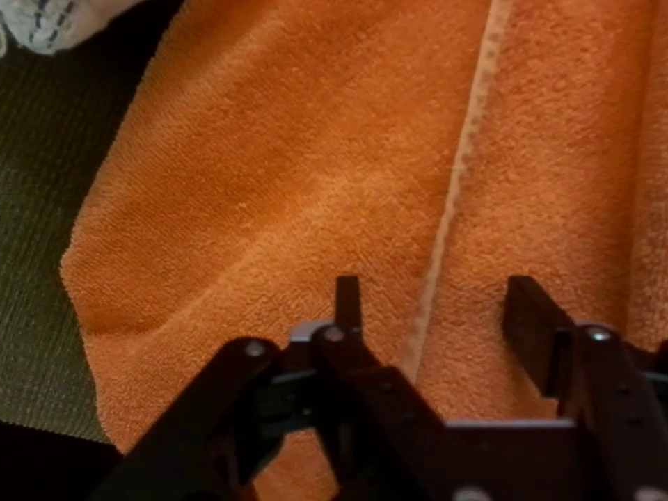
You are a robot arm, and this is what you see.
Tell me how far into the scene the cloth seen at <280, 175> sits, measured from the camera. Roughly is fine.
About 21 cm.
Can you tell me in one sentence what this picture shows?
A dark gripper is poised over a fuzzy orange towel lying on a dark green ribbed surface, with a bit of white stitched fabric in the top left corner.
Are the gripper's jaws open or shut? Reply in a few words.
Open, with a gap between them
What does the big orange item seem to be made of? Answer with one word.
Fabric
